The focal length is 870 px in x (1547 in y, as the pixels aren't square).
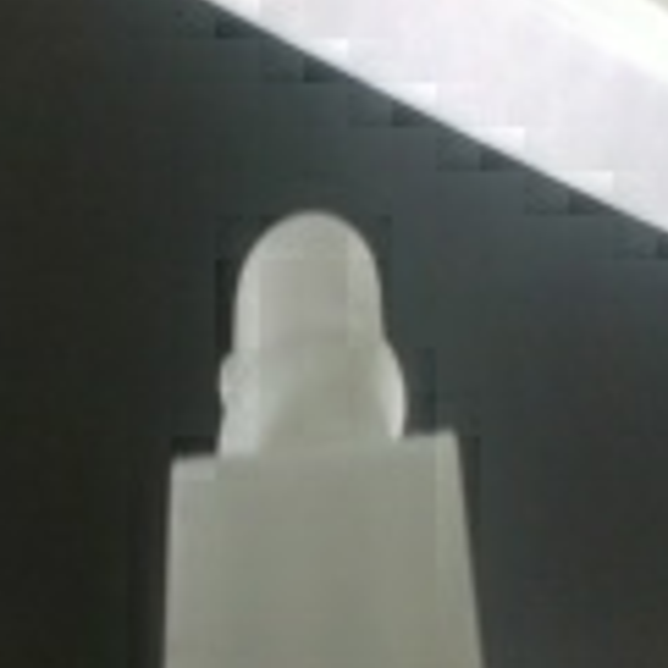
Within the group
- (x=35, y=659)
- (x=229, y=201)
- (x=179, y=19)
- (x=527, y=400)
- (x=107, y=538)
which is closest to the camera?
(x=179, y=19)

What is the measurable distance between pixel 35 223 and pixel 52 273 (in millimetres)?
11

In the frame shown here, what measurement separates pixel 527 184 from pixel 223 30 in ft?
0.252

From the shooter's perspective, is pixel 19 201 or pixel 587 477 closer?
pixel 19 201

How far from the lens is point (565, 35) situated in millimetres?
166

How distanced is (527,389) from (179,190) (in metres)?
0.103

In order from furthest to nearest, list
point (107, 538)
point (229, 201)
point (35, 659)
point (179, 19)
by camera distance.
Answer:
1. point (35, 659)
2. point (107, 538)
3. point (229, 201)
4. point (179, 19)

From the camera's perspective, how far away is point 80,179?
8.63 inches

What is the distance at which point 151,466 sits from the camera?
0.273 meters

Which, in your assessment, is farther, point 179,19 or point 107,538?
point 107,538

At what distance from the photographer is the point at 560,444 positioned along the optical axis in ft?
0.860

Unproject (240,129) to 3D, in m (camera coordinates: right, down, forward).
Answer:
(-0.023, -0.028, 0.211)

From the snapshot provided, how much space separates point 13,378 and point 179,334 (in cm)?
5.3

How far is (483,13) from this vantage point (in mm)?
164

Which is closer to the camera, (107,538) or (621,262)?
(621,262)

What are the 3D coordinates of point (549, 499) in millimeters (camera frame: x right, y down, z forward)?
(66, 29, 274)

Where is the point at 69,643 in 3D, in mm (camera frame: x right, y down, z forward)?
(-101, 66, 323)

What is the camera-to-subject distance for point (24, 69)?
8.02 inches

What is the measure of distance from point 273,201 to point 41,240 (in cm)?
6.3

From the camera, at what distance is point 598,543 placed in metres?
0.284

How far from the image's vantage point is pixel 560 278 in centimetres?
23.2

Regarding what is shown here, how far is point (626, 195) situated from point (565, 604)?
13.6 cm

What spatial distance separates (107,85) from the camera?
206 millimetres
